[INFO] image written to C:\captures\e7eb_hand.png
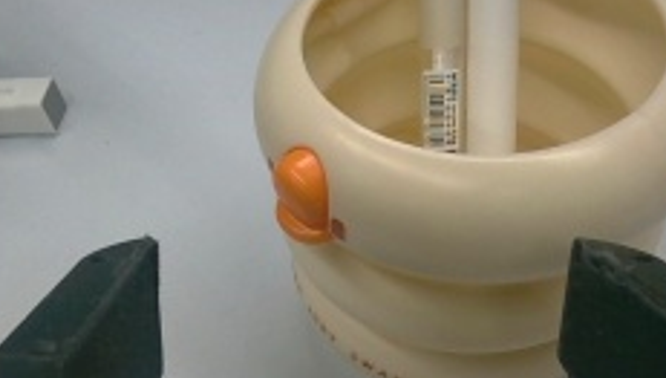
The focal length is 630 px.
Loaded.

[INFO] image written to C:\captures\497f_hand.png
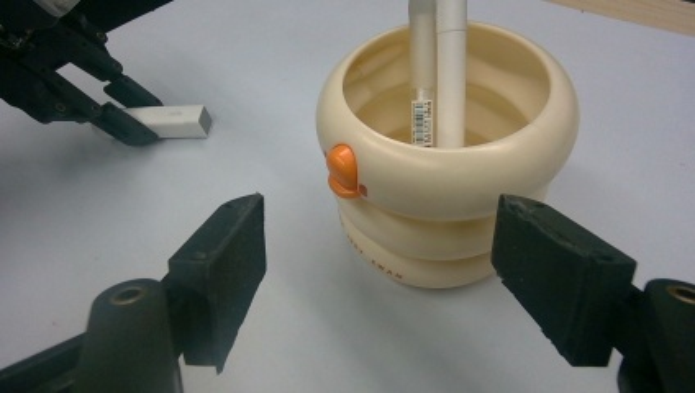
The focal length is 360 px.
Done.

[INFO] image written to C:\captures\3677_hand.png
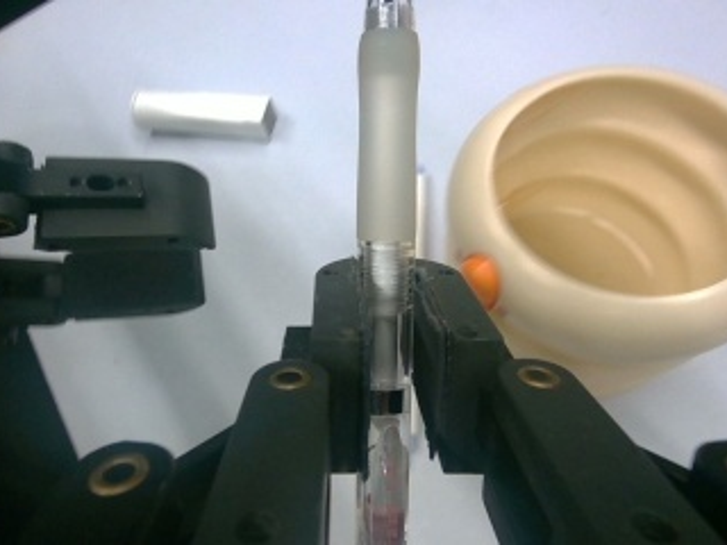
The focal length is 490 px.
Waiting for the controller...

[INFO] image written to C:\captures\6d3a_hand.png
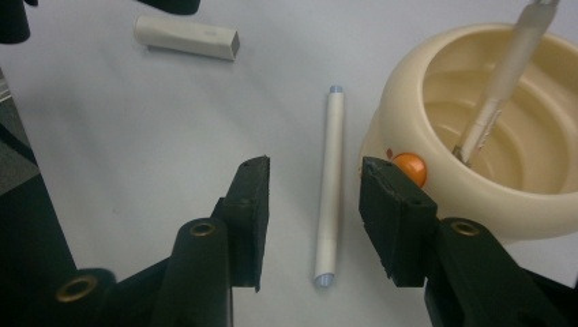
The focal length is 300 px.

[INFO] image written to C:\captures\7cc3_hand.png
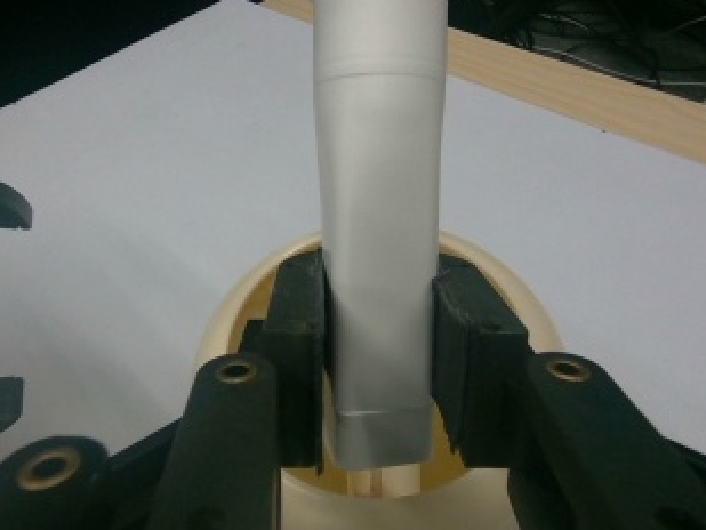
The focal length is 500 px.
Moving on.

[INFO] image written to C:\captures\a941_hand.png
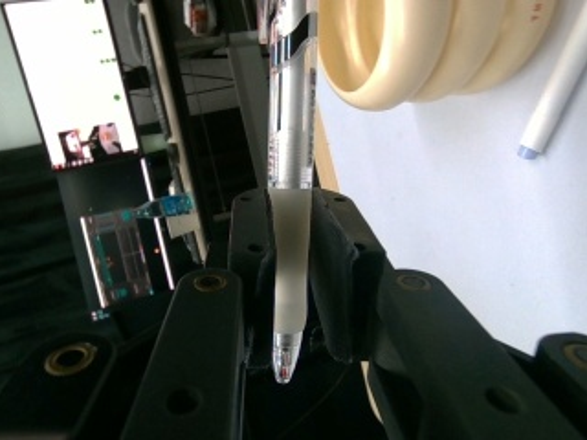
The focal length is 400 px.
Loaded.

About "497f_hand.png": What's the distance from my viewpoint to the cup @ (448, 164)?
Looking through the camera, the cup @ (448, 164) is about 114 mm away.
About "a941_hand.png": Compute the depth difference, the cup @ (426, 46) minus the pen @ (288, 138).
Compared with the pen @ (288, 138), the cup @ (426, 46) is farther from the lens by 104 mm.
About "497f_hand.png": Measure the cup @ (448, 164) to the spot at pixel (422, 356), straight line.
The direct distance between the cup @ (448, 164) and the spot at pixel (422, 356) works out to 104 mm.
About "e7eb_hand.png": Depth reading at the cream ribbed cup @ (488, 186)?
The distance between the lens and the cream ribbed cup @ (488, 186) is 115 mm.
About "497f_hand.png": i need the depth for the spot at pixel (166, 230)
The spot at pixel (166, 230) lies at roughly 235 mm from the camera.
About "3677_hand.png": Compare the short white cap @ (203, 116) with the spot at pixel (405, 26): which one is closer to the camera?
In the comparison between the short white cap @ (203, 116) and the spot at pixel (405, 26), the closer to the camera is the spot at pixel (405, 26).
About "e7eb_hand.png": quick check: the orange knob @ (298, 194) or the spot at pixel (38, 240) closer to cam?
For the orange knob @ (298, 194) versus the spot at pixel (38, 240), closer to the camera is the orange knob @ (298, 194).
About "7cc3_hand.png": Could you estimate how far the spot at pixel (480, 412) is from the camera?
Relative to the camera, the spot at pixel (480, 412) sits at a depth of 78 mm.
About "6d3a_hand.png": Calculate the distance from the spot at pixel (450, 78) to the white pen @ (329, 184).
The segment joining the spot at pixel (450, 78) and the white pen @ (329, 184) has a length of 96 mm.
